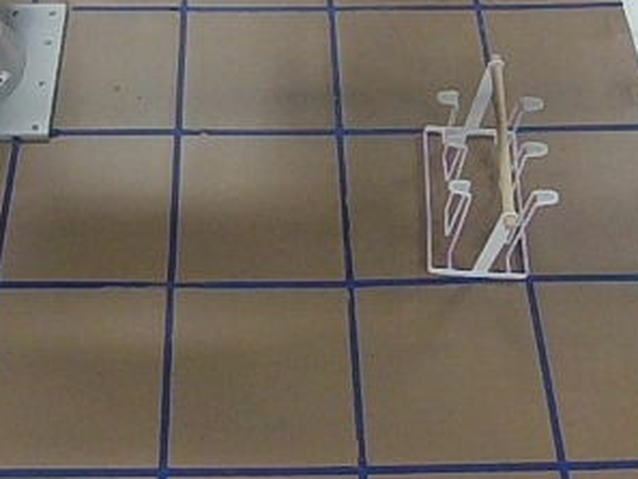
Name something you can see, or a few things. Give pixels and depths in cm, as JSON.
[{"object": "white cup rack", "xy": [480, 209], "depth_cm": 111.0}]
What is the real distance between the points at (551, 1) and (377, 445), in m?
0.776
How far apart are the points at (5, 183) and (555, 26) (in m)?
0.884
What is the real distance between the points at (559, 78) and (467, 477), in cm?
62.0
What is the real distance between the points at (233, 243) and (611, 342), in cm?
50.7
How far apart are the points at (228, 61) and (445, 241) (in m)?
0.437
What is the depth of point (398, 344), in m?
1.018
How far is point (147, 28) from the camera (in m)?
1.274
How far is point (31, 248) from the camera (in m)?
1.089
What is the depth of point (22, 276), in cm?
107.0
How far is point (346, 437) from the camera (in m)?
0.964
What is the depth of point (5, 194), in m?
1.130
